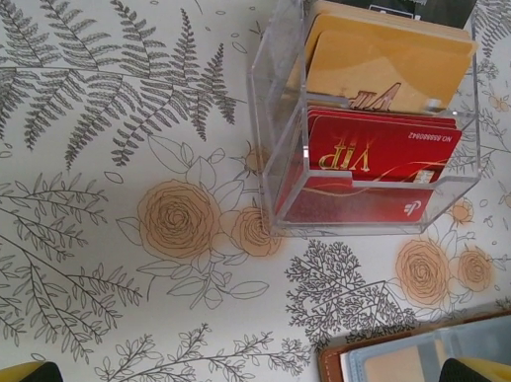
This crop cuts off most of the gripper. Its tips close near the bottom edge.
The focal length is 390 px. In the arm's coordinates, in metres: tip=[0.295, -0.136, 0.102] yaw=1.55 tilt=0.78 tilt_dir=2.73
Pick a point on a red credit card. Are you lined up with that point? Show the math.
Red credit card: at (383, 148)
Spot straight below the gripper: (180, 360)
Gap right in the image ≈ 0.086 m
Gap up in the image ≈ 0.097 m
Image right, in the arm's axes = (cos(yaw), sin(yaw)) = (cos(1.55), sin(1.55)) = (0.021, 1.000)
Image up, in the arm's axes = (-sin(yaw), cos(yaw)) = (-1.000, 0.021)
Move = gap right × image right + gap up × image up = 0.086 × (0.021, 1.000) + 0.097 × (-1.000, 0.021) = (-0.095, 0.088) m
Goal = tip + move = (0.295, -0.136) + (-0.095, 0.088) = (0.200, -0.048) m
Distance to move = √((-0.095)² + 0.088²) = 0.129 m
Lined up (within 0.02 m)? 0.129 ≥ 0.02, so no
